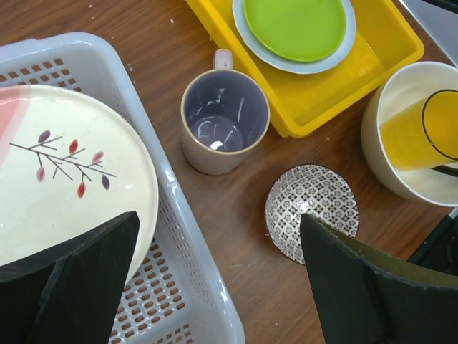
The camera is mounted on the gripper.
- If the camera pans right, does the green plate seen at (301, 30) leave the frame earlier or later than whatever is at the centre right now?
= later
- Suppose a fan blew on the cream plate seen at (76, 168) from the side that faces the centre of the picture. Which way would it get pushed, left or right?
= left
